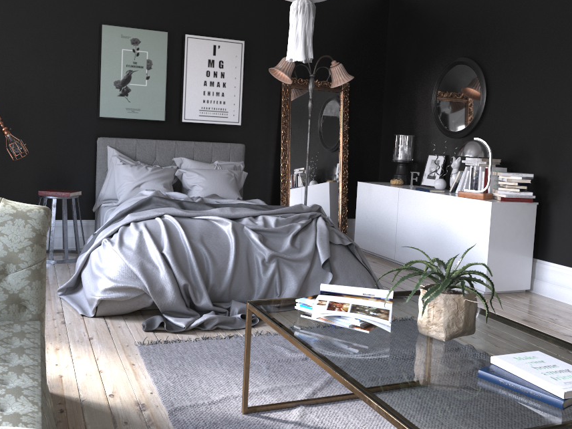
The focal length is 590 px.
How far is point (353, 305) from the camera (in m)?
2.462
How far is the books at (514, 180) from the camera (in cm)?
572.3
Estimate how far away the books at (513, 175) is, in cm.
572.2
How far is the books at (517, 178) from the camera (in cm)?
573.2
